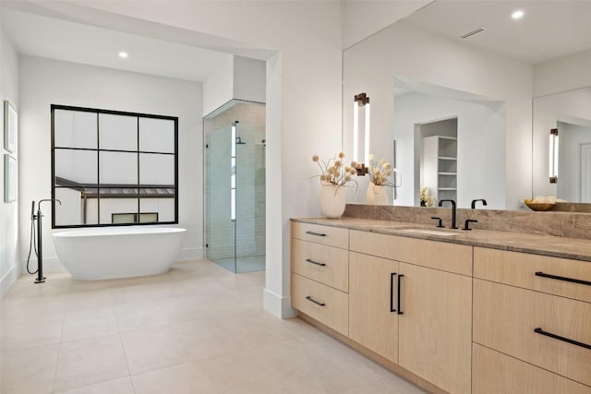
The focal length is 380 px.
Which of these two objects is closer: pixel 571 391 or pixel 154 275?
pixel 571 391

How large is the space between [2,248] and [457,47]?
173 inches

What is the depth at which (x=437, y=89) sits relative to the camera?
2666mm

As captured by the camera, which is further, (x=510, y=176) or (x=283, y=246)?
(x=283, y=246)

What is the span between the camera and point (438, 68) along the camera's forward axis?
265cm

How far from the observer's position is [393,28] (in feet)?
9.64

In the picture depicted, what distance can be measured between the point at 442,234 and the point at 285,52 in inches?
80.8

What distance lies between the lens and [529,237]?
185cm

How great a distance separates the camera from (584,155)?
1921 millimetres

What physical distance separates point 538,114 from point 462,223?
2.50 ft

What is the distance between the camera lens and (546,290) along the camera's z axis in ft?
4.58

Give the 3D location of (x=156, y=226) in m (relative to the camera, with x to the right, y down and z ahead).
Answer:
(-2.04, 0.43, 5.55)

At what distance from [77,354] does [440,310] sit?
2.22 meters

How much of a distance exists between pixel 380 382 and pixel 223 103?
13.1ft

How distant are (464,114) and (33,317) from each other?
3.66 metres

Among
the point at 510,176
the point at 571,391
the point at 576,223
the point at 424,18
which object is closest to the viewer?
the point at 571,391

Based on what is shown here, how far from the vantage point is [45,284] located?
419cm

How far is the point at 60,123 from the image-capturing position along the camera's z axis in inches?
200

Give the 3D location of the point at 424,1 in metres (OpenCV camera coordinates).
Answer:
(0.91, -1.38, 2.67)

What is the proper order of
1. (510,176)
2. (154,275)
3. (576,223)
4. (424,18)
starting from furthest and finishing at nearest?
(154,275) > (424,18) > (510,176) > (576,223)

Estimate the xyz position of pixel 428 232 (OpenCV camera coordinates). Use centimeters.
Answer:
(73, 20, 208)

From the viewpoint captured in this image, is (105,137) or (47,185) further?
(105,137)

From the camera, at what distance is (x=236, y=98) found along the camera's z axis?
477 cm
